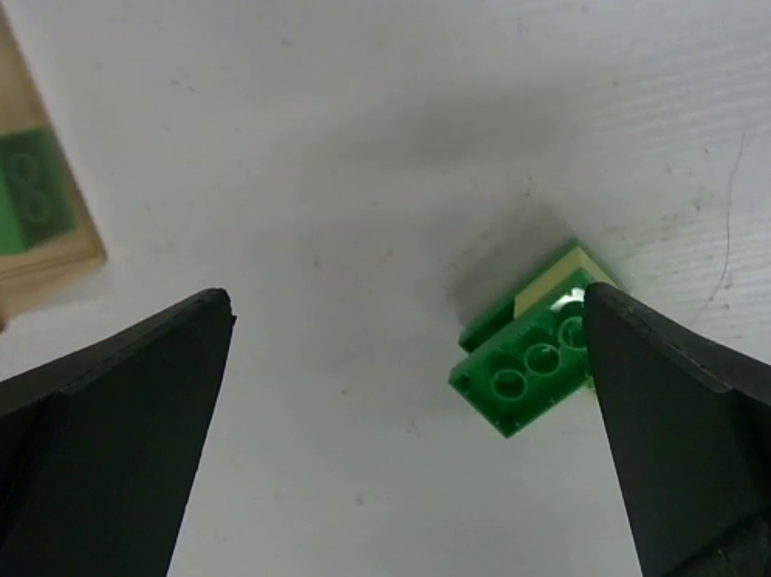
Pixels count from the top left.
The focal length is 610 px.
If you had to point to where the loose green brick located at (525, 373) isn't, would you point right or left of centre? -> left
Measuring the gap starting at the gripper and ending at the loose green brick located at (525, 373), which direction would the ruler point, from the camera's view, right or left? -> right
If a printer prints this photo starting from its bottom edge, which of the loose green brick located at (525, 373) or the dark green brick located at (22, 192) gets printed first? -> the loose green brick
